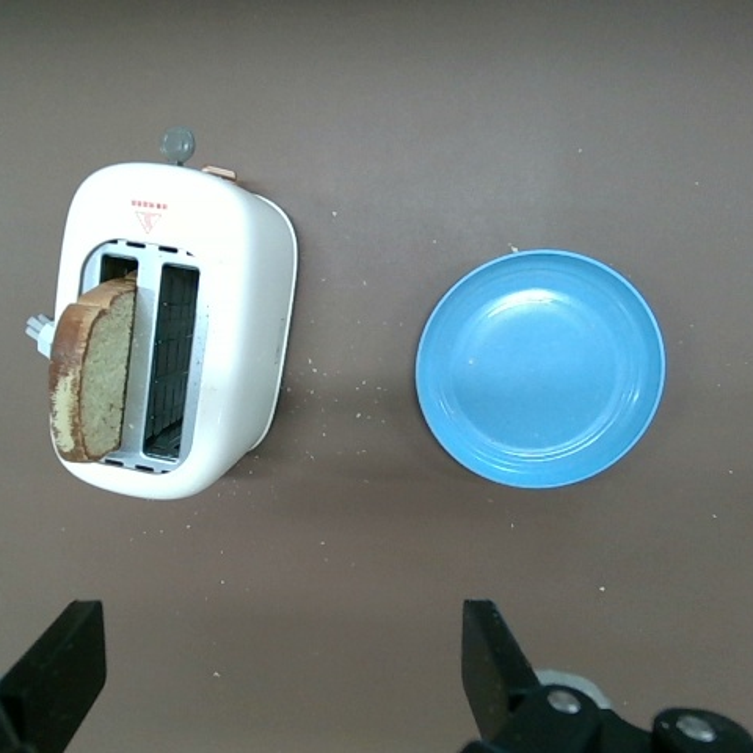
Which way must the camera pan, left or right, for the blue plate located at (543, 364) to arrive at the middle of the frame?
right
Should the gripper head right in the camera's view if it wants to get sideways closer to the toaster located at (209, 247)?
no
